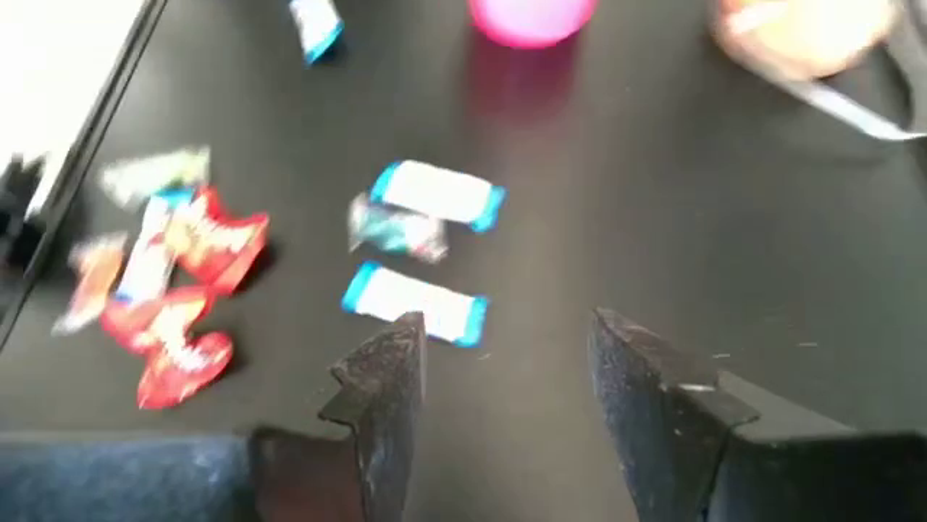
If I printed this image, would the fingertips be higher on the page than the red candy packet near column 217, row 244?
No.
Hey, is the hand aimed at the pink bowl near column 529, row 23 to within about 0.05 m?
No.
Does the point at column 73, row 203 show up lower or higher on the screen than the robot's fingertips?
Higher.
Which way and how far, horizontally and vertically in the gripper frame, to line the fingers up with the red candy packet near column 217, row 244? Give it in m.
Left: 0.179 m, down: 0.049 m.
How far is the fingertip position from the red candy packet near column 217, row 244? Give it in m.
0.280 m.
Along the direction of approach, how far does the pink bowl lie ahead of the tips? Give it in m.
0.377 m.
